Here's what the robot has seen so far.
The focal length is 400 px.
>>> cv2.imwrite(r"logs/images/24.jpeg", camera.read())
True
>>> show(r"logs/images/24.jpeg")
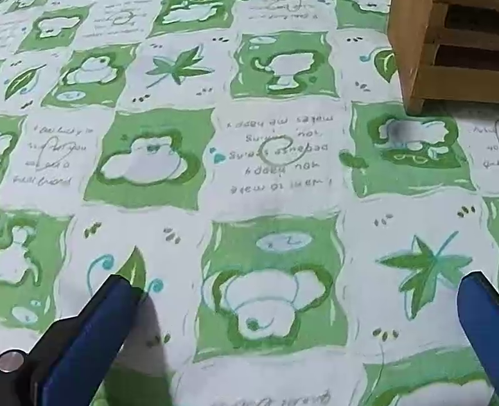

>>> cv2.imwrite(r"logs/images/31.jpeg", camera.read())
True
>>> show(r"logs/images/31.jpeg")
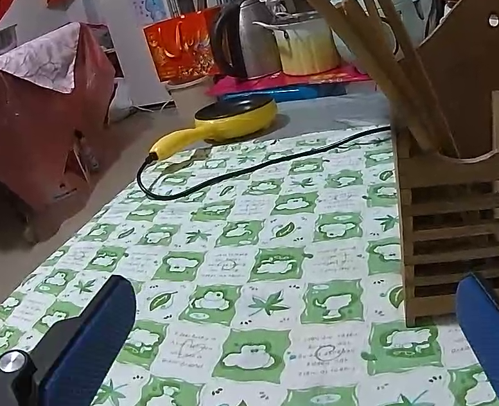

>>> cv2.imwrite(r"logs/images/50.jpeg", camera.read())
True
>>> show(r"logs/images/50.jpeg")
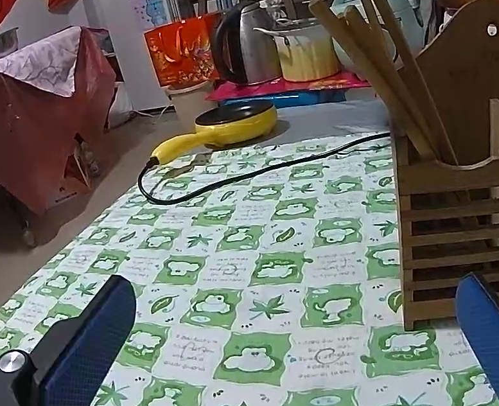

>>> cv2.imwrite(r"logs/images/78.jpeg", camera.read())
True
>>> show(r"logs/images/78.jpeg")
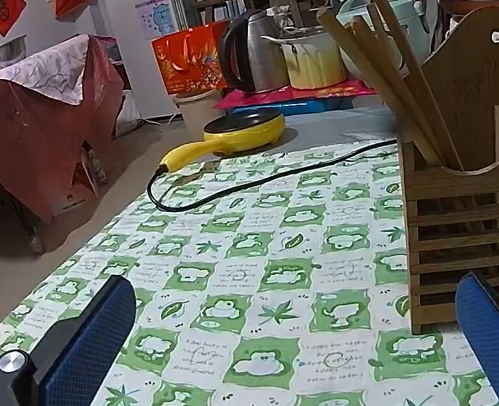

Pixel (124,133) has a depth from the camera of 106.1 inches.
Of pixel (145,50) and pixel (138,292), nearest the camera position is pixel (138,292).
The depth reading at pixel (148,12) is 87.5 inches.
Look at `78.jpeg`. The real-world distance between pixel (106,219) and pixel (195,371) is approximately 60.1 inches.
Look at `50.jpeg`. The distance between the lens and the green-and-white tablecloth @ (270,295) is 11.8 inches.
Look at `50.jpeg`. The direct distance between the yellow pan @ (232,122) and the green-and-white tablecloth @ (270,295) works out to 16.3 inches.
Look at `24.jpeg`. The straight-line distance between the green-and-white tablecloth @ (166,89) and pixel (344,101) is 2.9 inches.
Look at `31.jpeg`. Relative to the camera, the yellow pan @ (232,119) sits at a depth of 25.4 inches.
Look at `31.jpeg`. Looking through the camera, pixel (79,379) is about 3.2 inches away.
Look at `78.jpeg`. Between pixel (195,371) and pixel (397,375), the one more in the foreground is pixel (397,375).
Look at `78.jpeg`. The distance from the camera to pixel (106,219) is 65.4 inches.
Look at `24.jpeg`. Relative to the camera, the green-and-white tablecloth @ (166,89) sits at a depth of 6.3 inches.
